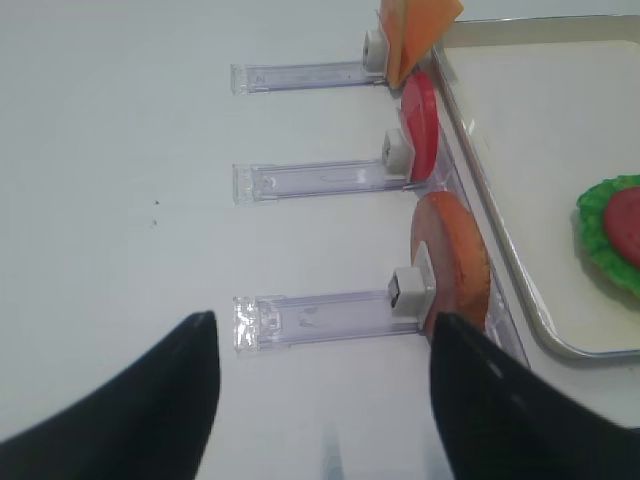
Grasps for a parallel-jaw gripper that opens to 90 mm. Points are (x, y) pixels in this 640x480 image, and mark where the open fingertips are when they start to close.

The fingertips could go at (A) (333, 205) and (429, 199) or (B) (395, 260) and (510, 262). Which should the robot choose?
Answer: B

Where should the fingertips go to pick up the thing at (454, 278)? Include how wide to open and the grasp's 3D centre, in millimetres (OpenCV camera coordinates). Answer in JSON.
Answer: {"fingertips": [[399, 245], [506, 274]], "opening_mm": 63, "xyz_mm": [76, 25, 288]}

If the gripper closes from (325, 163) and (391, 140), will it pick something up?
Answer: No

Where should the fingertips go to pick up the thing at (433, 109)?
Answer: [[397, 125], [441, 124]]

